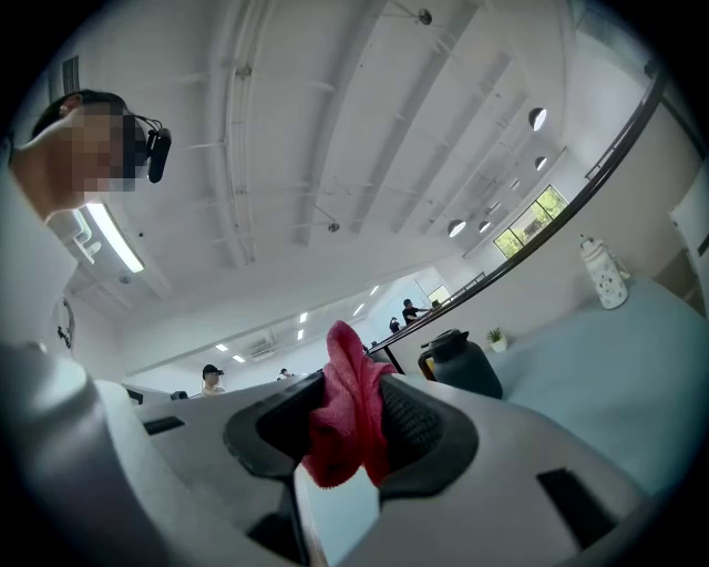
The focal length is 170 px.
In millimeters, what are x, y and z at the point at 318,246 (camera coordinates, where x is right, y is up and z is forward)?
(-793, 929, 3650)

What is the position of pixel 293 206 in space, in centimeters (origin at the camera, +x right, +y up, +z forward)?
(-106.8, 142.9, 268.1)

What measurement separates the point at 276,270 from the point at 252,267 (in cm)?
47.3

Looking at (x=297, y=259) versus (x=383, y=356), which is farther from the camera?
(x=297, y=259)

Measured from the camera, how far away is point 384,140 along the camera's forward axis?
2.47 m

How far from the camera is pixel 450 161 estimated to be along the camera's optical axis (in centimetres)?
327.4

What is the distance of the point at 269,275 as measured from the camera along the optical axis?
296.5cm

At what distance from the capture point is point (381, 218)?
4.36 metres

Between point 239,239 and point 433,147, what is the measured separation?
4.45 metres

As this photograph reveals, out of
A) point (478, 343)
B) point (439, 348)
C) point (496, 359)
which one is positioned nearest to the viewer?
point (439, 348)

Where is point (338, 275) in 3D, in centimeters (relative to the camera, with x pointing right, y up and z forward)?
(-32.8, 26.7, 353.0)

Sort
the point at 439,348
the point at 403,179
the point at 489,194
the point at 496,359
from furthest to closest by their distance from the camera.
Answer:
1. the point at 489,194
2. the point at 403,179
3. the point at 496,359
4. the point at 439,348

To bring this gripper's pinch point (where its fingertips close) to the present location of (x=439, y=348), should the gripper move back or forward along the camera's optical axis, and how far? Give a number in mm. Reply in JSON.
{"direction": "forward", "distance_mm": 253}

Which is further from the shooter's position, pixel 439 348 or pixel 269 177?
pixel 269 177

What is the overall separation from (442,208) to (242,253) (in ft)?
18.31

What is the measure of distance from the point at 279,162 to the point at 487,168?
5.83 meters

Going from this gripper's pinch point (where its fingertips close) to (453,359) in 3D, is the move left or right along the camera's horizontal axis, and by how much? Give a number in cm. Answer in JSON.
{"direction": "right", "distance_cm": 23.8}

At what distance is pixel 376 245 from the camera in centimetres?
435.9

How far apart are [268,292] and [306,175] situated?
6.903 feet

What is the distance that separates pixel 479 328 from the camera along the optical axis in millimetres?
585

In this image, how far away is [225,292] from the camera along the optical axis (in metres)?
2.52

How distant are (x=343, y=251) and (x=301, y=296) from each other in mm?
1485

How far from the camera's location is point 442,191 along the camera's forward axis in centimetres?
420.8

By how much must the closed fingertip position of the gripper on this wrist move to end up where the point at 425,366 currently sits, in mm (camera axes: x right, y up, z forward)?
(215, -173, 331)

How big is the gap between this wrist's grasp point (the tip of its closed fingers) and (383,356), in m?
1.23

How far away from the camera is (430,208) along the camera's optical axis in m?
4.72

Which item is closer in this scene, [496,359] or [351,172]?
[496,359]
